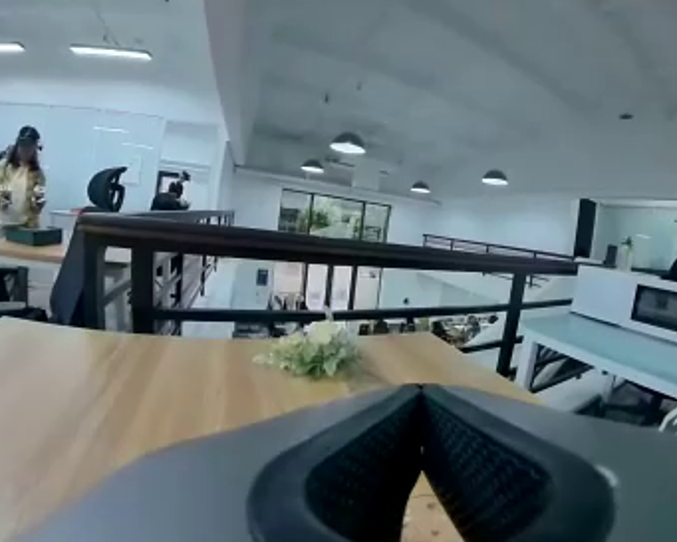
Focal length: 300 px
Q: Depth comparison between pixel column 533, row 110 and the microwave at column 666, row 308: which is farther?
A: pixel column 533, row 110
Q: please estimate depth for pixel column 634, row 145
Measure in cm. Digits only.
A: 348
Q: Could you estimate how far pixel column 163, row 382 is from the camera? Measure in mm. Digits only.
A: 555
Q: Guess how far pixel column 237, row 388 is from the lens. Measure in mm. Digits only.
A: 569
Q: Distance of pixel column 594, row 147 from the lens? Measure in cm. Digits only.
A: 418
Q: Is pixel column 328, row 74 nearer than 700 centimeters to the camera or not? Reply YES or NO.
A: YES
